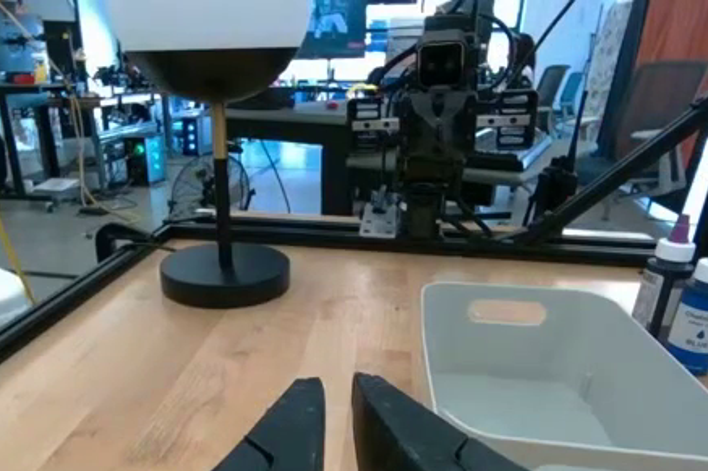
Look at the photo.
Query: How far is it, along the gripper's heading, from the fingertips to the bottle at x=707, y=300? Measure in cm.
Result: 28.7 cm.
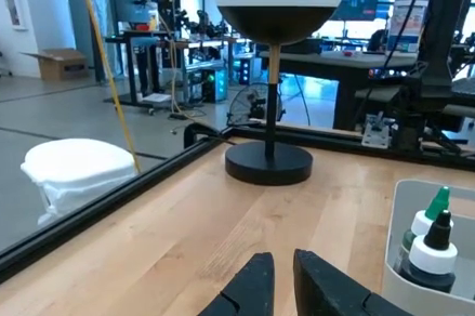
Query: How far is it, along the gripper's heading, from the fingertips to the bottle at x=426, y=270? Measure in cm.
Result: 10.6 cm.
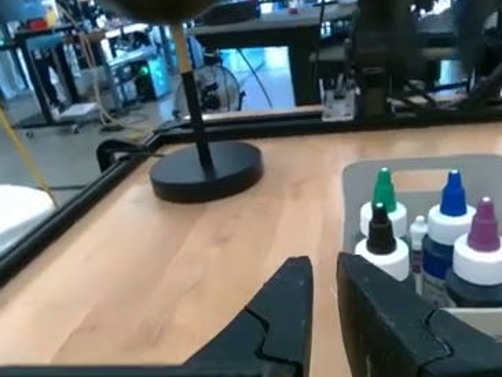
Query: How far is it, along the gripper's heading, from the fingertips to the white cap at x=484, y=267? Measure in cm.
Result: 9.7 cm.
